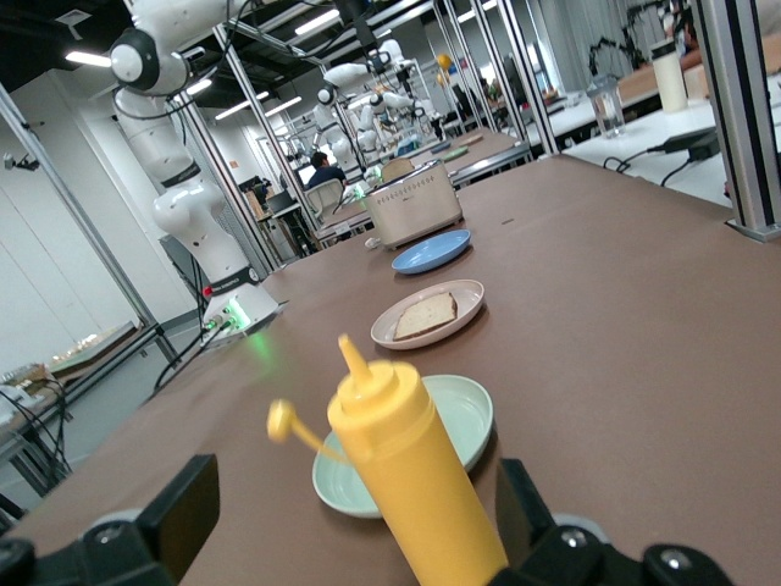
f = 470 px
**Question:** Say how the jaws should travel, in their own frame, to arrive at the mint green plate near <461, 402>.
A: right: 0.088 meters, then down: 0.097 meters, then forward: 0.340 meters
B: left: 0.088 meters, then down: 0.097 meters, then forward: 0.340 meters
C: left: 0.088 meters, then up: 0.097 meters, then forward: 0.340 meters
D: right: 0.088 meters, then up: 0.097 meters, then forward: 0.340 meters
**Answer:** A

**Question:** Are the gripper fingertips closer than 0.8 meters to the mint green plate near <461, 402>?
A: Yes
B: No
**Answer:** A

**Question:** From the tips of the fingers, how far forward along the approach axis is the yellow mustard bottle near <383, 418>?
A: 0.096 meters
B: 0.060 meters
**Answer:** A

